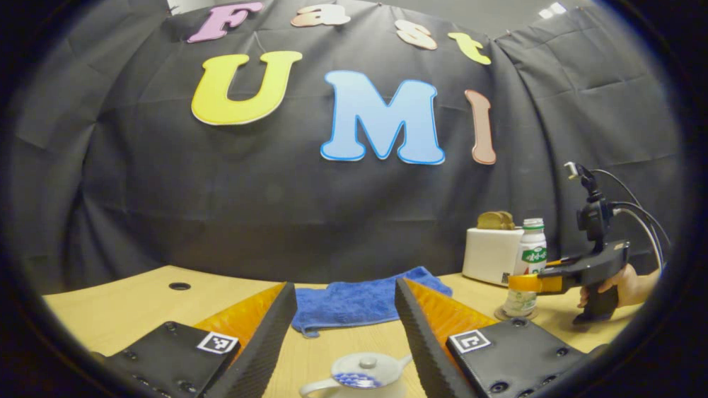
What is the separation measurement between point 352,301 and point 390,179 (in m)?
0.364

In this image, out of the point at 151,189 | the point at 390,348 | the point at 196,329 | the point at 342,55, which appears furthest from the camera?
the point at 342,55

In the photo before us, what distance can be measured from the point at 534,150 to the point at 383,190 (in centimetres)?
69.3

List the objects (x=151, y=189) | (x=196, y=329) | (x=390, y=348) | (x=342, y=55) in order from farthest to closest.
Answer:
(x=342, y=55) → (x=151, y=189) → (x=390, y=348) → (x=196, y=329)

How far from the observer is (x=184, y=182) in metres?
0.508

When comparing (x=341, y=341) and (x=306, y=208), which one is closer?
(x=341, y=341)

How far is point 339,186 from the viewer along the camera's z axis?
588 mm

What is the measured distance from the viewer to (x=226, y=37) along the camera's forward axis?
0.532m

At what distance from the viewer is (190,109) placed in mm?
500

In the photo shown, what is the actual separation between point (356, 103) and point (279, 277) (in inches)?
23.42

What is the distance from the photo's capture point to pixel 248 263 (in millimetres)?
557

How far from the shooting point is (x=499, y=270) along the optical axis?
0.477 metres

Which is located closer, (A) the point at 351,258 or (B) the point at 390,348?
(B) the point at 390,348

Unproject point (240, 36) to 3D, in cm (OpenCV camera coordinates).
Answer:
(-41.7, -67.4, 54.6)

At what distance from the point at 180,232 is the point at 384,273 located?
1.986 ft

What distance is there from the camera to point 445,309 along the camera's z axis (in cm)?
9.9

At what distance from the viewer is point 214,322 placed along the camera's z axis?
0.254ft

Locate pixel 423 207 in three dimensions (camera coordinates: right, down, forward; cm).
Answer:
(19.7, 2.9, 63.0)

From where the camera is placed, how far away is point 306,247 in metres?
0.578

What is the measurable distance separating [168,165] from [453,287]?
89.2cm

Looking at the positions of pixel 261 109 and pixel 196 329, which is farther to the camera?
pixel 261 109

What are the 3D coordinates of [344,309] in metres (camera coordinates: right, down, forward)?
(-0.017, 0.237, 0.385)

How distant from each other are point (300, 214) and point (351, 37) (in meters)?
0.721
